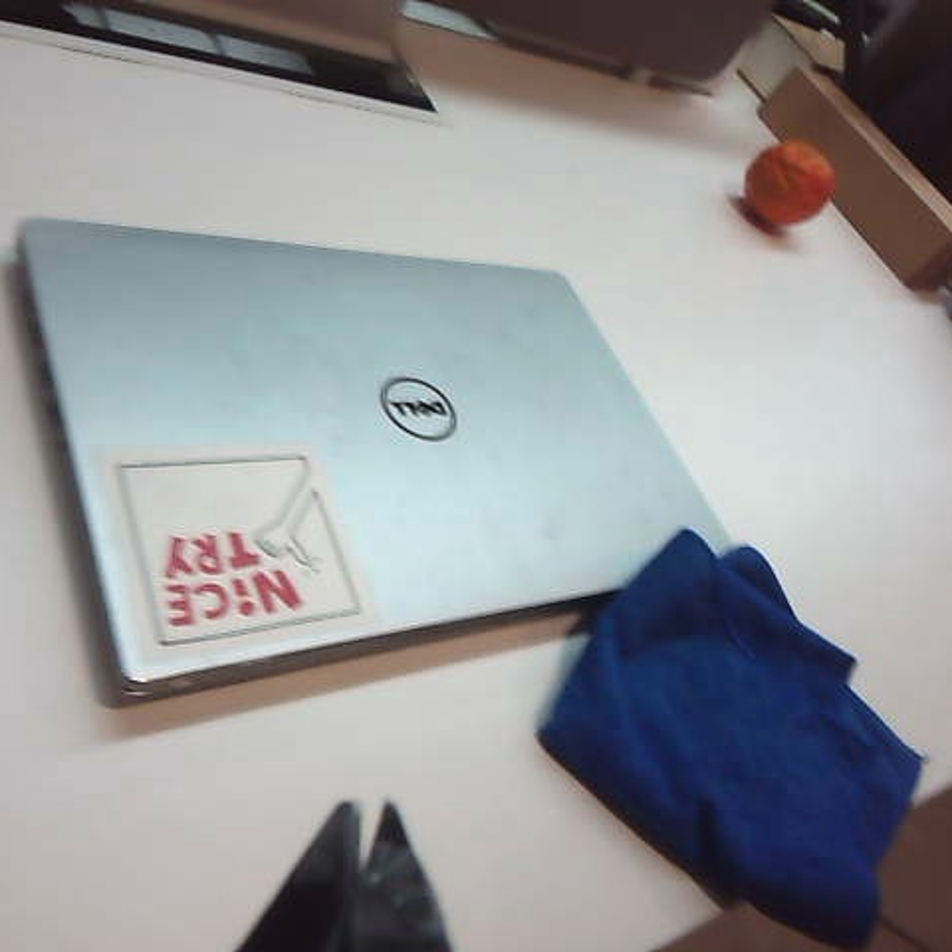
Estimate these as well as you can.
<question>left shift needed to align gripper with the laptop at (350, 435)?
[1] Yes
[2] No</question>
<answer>1</answer>
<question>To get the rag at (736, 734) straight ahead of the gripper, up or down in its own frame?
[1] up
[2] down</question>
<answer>2</answer>
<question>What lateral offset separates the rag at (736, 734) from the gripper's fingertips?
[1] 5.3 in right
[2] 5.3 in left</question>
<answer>1</answer>
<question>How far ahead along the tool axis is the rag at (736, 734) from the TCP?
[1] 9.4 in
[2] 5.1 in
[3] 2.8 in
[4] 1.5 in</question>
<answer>1</answer>
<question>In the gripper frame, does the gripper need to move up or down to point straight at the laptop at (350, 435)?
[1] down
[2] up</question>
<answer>1</answer>
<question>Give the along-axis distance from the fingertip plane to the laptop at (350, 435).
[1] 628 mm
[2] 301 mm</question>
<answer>2</answer>
